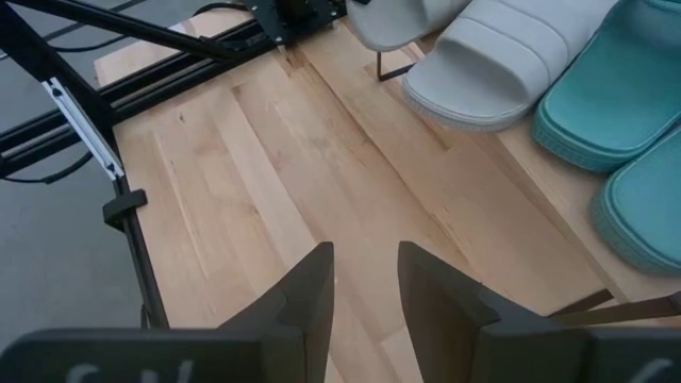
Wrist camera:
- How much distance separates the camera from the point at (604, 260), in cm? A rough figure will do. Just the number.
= 23
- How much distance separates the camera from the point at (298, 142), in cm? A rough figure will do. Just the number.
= 50
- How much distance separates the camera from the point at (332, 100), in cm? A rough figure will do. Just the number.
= 53
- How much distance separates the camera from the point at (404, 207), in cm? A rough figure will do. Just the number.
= 43
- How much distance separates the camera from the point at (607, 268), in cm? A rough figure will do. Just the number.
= 23
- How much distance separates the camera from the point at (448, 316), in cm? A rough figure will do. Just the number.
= 7
